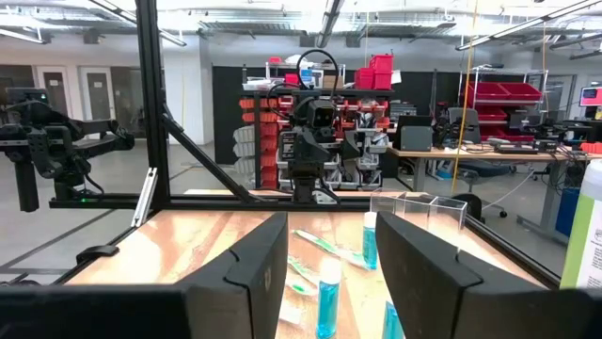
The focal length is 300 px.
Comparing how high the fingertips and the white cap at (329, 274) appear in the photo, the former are higher.
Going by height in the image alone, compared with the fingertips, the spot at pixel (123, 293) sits lower.
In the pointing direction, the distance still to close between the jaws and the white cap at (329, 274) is 173 mm.
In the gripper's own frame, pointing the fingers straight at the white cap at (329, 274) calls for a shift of 18 mm right and 166 mm down.
